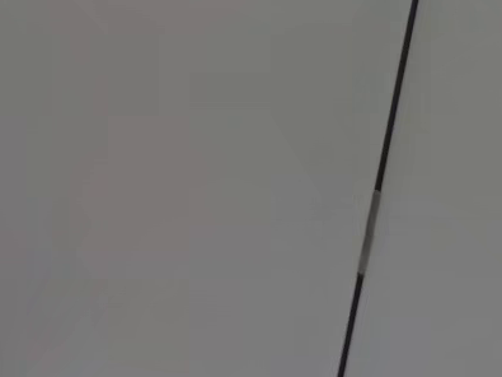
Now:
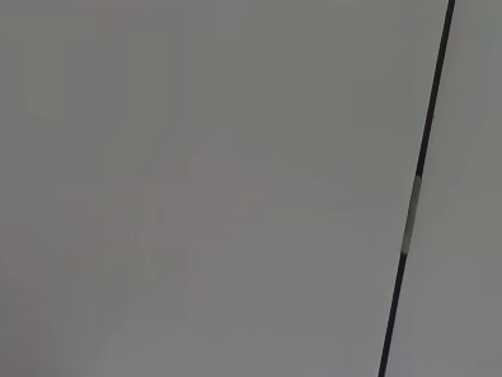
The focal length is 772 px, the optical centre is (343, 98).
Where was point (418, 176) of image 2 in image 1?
[377, 191]
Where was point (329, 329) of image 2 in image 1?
[280, 353]
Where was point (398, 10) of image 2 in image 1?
[357, 15]
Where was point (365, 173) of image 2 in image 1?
[320, 188]
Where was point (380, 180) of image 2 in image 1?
[337, 194]
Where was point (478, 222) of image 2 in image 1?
[439, 240]
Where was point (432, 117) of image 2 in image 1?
[392, 129]
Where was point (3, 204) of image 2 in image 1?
out of view
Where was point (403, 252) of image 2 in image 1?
[360, 273]
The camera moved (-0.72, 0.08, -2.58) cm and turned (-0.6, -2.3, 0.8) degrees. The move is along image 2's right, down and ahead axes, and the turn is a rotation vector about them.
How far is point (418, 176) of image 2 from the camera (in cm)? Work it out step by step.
In image 1: (377, 191)
Lens distortion: small
Without the rotation = (377, 191) rotated by (0.6, 2.3, -0.8) degrees = (409, 182)
Disparity in x = 409 − 418 = -9 px, too small to triangulate
Estimated depth ≈ 44.7 cm
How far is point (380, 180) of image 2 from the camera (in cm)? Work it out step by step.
In image 1: (337, 194)
Lens distortion: small
Without the rotation = (337, 194) rotated by (0.6, 2.3, -0.8) degrees = (369, 186)
Disparity in x = 369 − 380 = -11 px
Pixels from centre = 369 − 343 = 26 px
Depth = (focal length × move right − pixels from centre × move ahead) / disparity = (772 × (-0.72) − 26 × (-2.58)) / (-11) = (-555.84 − (-67.08)) / (-11) = -488.76 / (-11) = 44.4 cm
